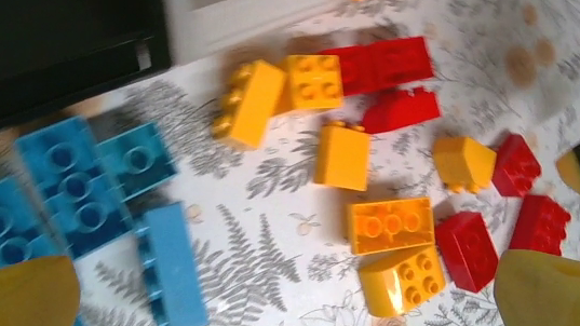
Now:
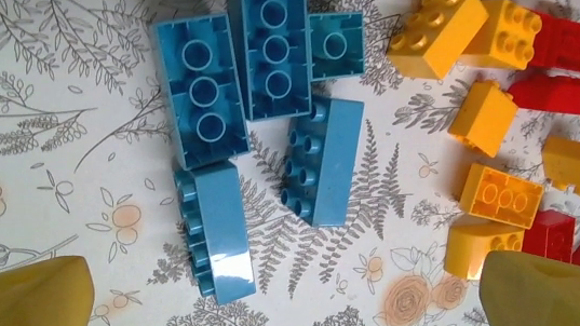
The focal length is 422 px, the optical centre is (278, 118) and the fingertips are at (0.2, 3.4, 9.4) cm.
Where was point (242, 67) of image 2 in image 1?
[45, 216]
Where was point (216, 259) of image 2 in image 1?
out of view
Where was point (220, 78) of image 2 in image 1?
[31, 233]
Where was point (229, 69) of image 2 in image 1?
[37, 222]
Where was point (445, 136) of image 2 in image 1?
[312, 187]
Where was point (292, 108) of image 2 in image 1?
[114, 232]
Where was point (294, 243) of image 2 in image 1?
out of view
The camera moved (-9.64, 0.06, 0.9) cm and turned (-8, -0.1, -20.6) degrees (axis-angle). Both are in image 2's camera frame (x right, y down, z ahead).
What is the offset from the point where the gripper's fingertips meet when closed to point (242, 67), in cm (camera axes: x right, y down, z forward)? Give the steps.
Match in image 1: (45, 216)
Lens distortion: small
Without the rotation = (45, 216) rotated by (8, 0.1, 20.6) degrees = (39, 70)
Disparity in x = 39 − 242 = -203 px
Pixels from centre = 39 − 278 = -239 px
Depth = (focal length × move right − pixels from centre × move ahead) ÷ disparity = (422 × (-9.64) − (-239) × 0.9) ÷ (-203) = (-4068.08 − (-215.1)) ÷ (-203) = -3852.98 ÷ (-203) = 19.0 cm
Right of the camera = (x − centre x) × depth ÷ focal length = (242 − 278) × 19.0 ÷ 422 = -1.6 cm
Down from the camera = (y − centre y) × depth ÷ focal length = (67 − 118) × 19.0 ÷ 422 = -2.3 cm
Offset = (right, down, depth) − fingertips = (-1.6, -2.3, 19.0) − (0.2, 3.4, 9.4) = (-1.8, -5.7, 9.6) cm
Is that point where the fingertips would close? no
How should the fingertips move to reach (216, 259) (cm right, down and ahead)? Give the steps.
Match in image 1: out of view, so can't triangulate
Depth by eye ≈ 18.6 cm
Right of the camera = (x − centre x) × depth ÷ focal length = (216 − 278) × 18.6 ÷ 422 = -2.7 cm
Down from the camera = (y − centre y) × depth ÷ focal length = (259 − 118) × 18.6 ÷ 422 = 6.2 cm
Offset = (right, down, depth) − fingertips = (-2.7, 6.2, 18.6) − (0.2, 3.4, 9.4) = (-2.9, 2.8, 9.2) cm
Is that point where the fingertips would close? no
